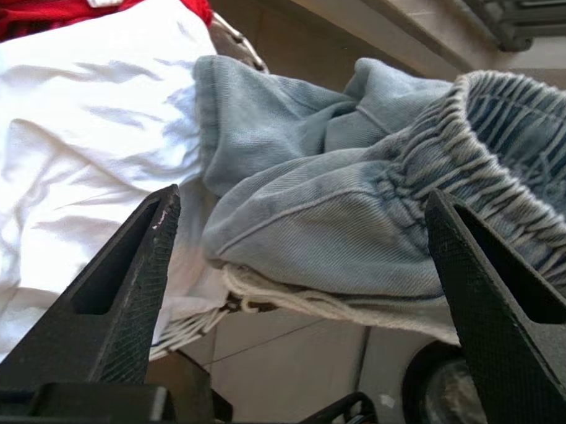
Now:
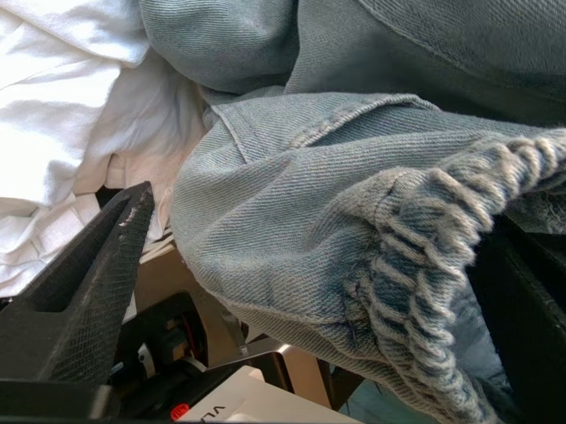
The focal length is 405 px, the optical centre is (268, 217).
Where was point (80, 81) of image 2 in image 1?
[118, 206]
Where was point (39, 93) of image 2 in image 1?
[87, 212]
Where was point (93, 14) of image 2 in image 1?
[141, 161]
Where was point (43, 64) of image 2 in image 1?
[95, 192]
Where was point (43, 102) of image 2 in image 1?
[88, 218]
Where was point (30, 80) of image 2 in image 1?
[83, 202]
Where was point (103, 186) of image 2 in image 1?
hidden
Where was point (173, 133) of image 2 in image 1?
[182, 250]
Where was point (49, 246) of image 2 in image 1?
hidden
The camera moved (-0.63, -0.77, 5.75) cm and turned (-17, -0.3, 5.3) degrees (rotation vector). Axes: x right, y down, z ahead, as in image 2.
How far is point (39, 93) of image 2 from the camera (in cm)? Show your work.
Same point in image 1: (87, 212)
Lens distortion: small
With the camera's turn undone = (87, 212) rotated by (17, 0.3, -5.3) degrees = (76, 106)
Shift in x = 76 − 39 = 37 px
Pixels from centre = 76 − 268 = -192 px
Depth = (focal length × move right − pixels from centre × move ahead) ÷ shift = (405 × (-0.63) − (-192) × 5.75) ÷ 37 = (-255.15 − (-1104)) ÷ 37 = 848.85 ÷ 37 = 22.9 cm
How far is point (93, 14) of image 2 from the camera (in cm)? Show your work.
Same point in image 1: (141, 161)
Lens distortion: small
With the camera's turn undone = (141, 161) rotated by (17, 0.3, -5.3) degrees = (122, 43)
Shift in x = 122 − 93 = 29 px
Pixels from centre = 122 − 268 = -146 px
Depth = (focal length × move right − pixels from centre × move ahead) ÷ shift = (405 × (-0.63) − (-146) × 5.75) ÷ 29 = (-255.15 − (-839.5)) ÷ 29 = 584.35 ÷ 29 = 20.2 cm
